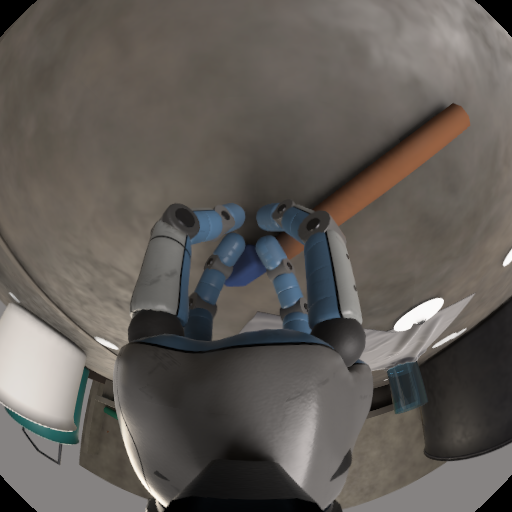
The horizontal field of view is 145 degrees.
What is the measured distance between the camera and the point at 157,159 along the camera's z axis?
106 millimetres

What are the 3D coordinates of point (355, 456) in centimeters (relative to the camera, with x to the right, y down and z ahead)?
(121.3, 244.3, 137.8)

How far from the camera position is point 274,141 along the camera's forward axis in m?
0.101

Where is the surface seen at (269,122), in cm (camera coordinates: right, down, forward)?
(0.7, -7.2, 9.4)

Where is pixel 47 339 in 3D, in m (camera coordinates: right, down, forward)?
(-0.611, 0.245, 0.329)

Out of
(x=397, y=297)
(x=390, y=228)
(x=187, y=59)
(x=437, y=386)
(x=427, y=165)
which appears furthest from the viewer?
(x=437, y=386)

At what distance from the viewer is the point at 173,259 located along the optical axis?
57 mm

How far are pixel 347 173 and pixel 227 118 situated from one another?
0.080 m

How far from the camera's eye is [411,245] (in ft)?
0.503

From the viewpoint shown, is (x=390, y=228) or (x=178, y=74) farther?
(x=390, y=228)

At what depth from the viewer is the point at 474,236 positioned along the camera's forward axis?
0.460ft

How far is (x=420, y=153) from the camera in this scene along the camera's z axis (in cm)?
7.9

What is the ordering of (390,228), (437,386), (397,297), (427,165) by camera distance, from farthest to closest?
(437,386) > (397,297) > (390,228) > (427,165)

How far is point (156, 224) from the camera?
6.6 centimetres

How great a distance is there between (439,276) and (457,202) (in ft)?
0.390

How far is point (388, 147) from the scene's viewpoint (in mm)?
97

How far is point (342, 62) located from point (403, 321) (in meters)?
0.344

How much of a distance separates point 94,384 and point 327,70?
12.772ft

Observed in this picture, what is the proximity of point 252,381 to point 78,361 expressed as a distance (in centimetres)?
78.7

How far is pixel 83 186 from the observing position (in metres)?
0.111

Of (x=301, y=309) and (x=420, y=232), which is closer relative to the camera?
(x=301, y=309)

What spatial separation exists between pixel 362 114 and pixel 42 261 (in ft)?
1.250

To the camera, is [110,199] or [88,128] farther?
[110,199]
